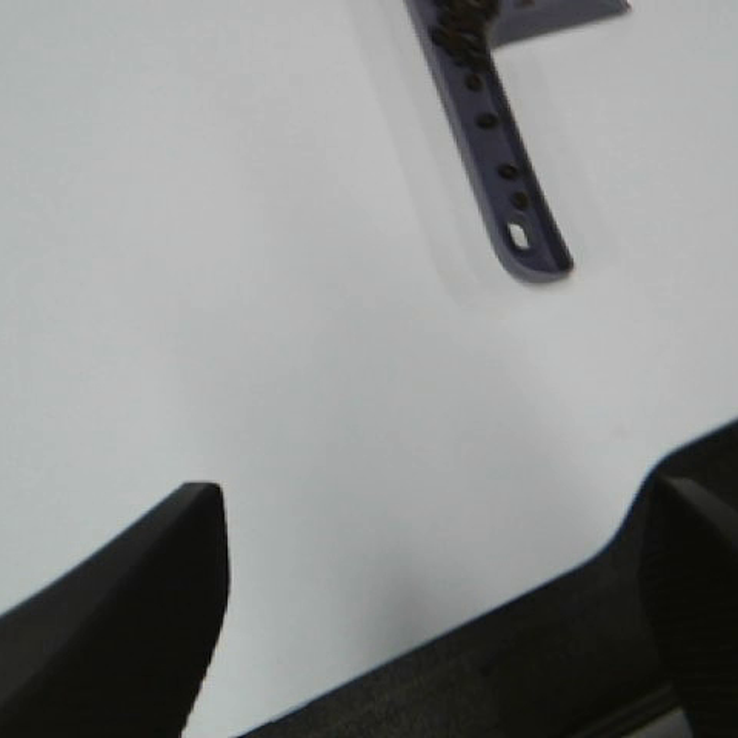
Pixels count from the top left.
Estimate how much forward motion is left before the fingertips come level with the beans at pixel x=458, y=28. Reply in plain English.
For the fingertips to be even with the beans at pixel x=458, y=28, the arm must advance 33.2 cm.
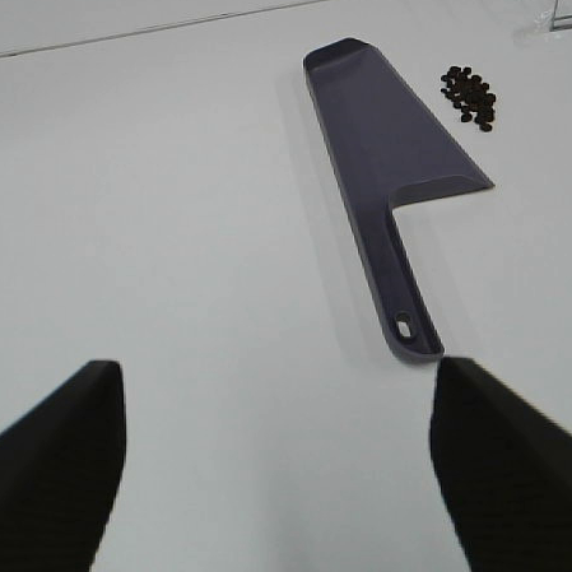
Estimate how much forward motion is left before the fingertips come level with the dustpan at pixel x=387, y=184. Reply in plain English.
For the fingertips to be even with the dustpan at pixel x=387, y=184, the arm must advance 38.6 cm.
